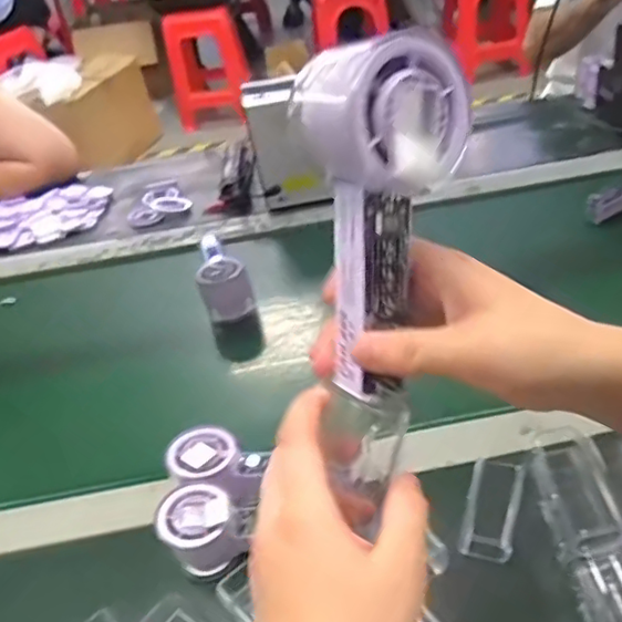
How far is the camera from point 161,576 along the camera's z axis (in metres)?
0.501

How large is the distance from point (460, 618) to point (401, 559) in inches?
9.31

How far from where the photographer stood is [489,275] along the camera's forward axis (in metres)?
0.290

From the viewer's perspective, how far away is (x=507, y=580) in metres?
0.458

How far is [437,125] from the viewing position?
261 millimetres

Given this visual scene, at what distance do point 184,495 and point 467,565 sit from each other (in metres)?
0.227

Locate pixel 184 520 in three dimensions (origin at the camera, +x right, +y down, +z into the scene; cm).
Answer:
(-9.5, 15.9, 48.0)

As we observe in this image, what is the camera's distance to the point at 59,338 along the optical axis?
86.3 cm

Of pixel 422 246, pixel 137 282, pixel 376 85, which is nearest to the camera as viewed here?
pixel 376 85

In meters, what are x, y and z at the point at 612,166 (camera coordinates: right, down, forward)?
(0.438, -0.208, 0.922)

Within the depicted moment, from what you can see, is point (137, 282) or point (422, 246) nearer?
point (422, 246)

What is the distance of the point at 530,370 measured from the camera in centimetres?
26.8

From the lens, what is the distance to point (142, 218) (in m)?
1.003

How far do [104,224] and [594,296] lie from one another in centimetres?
70.0

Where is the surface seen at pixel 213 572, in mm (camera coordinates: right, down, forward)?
(-79, 212, 506)

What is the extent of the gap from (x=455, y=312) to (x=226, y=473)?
0.307 metres

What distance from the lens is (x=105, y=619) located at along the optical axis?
0.455 metres

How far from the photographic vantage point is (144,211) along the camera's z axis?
3.312 ft

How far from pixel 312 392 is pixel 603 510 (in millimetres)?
284

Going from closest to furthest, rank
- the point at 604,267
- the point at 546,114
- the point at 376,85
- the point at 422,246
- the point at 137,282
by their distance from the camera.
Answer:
1. the point at 376,85
2. the point at 422,246
3. the point at 604,267
4. the point at 137,282
5. the point at 546,114

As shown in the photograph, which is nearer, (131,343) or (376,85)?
(376,85)

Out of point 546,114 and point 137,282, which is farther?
point 546,114

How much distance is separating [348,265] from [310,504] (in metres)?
0.106
